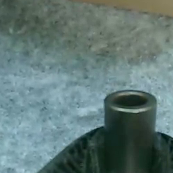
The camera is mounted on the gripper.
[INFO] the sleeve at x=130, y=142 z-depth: 0.109m
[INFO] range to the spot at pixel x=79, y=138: 0.119m
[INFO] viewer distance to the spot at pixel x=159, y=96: 0.162m
